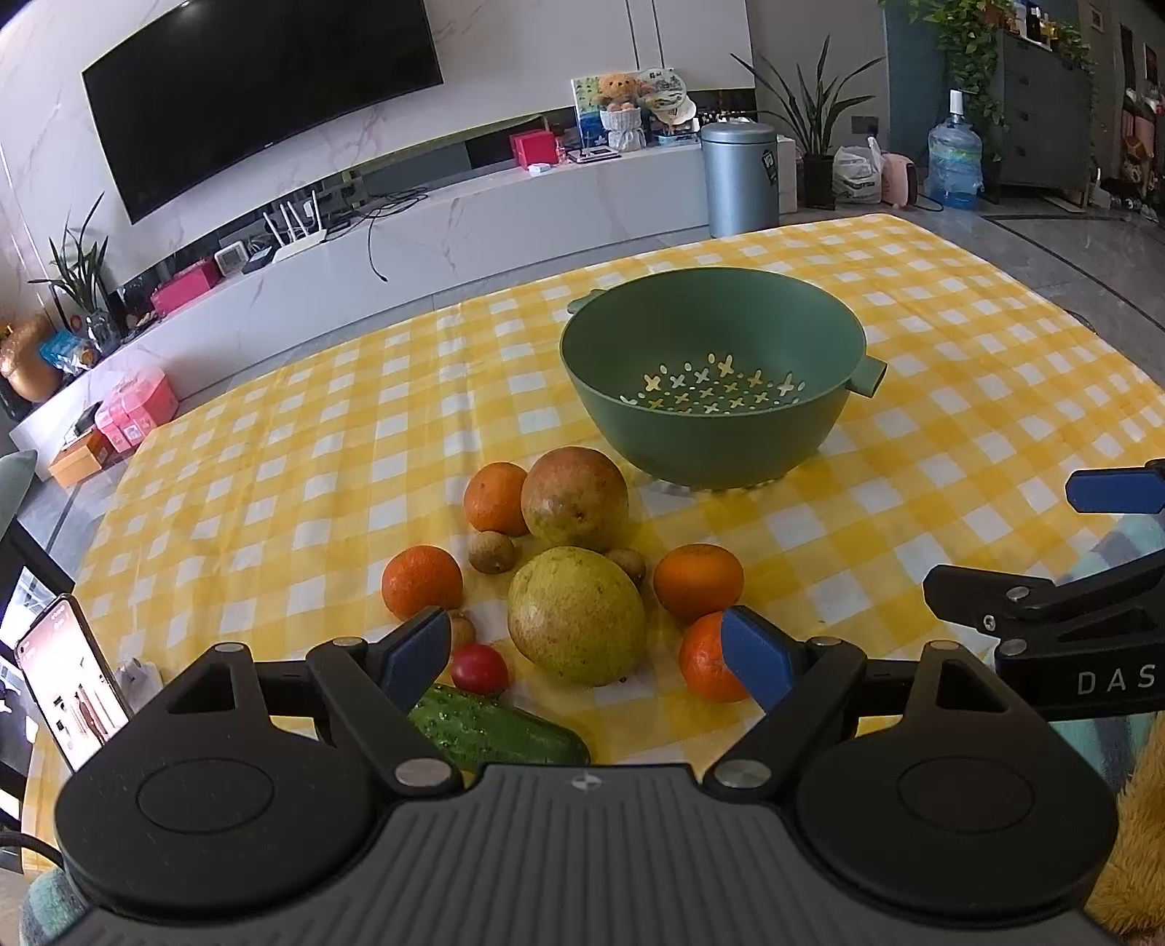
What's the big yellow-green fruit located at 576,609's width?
Roughly 6.6cm

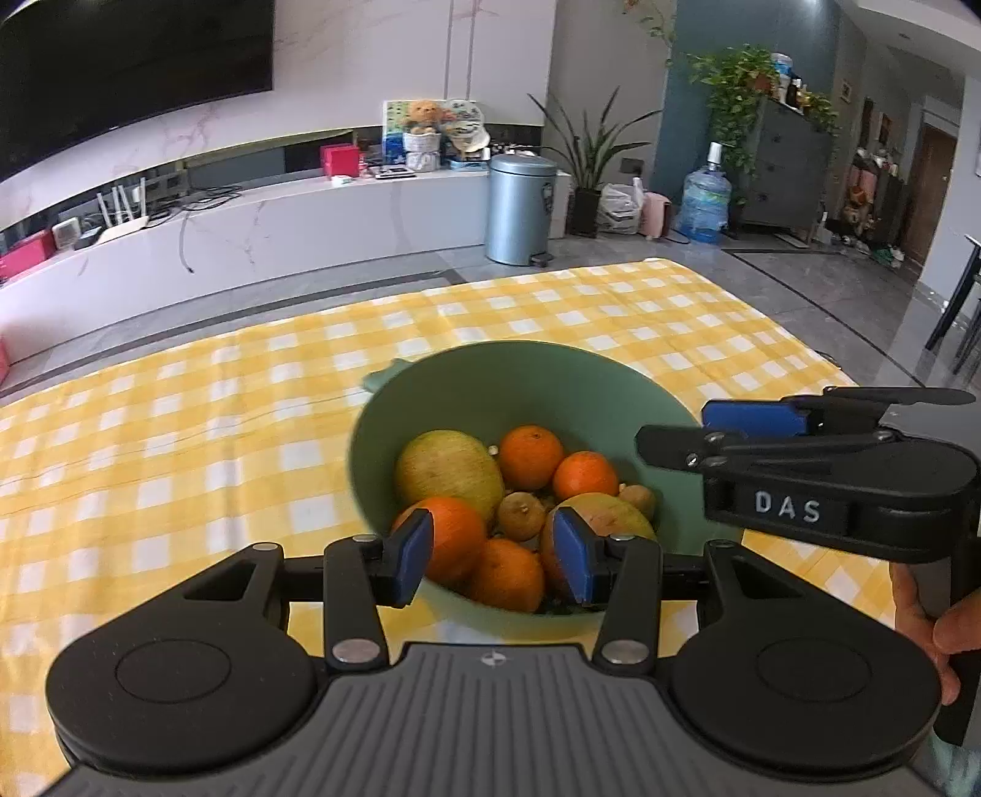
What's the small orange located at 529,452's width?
Roughly 4.0cm

